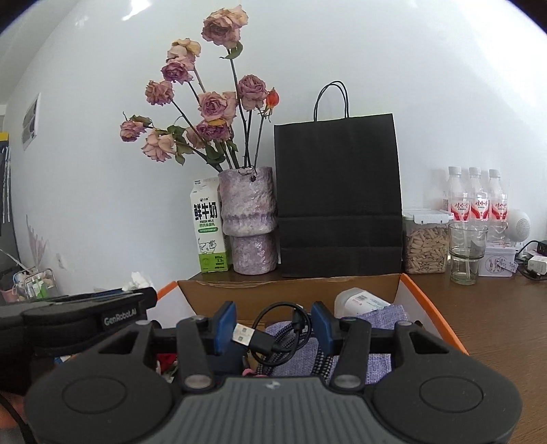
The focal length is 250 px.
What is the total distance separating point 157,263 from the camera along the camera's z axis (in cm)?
82.1

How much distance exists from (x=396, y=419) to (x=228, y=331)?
84 millimetres

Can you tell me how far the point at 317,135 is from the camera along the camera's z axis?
1.567 ft

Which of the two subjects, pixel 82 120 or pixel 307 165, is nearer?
pixel 307 165

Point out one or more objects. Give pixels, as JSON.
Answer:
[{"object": "coiled black USB cable", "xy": [274, 336]}]

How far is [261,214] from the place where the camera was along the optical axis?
1.783 feet

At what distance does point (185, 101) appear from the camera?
25.03 inches

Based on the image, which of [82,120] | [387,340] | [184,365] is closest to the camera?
[184,365]

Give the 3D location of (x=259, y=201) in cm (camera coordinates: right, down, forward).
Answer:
(-3.2, -9.7, 53.7)

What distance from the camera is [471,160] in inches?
17.82

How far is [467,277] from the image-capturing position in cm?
38.1

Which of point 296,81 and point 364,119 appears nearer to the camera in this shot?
point 364,119

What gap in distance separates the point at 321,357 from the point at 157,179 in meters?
0.764

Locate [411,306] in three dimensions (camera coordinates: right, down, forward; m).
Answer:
(0.156, 0.068, 0.255)

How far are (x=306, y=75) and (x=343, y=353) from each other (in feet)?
2.128

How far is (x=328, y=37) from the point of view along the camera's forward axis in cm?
47.6

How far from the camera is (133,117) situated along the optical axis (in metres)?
0.491

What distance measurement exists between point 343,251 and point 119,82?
0.995 meters
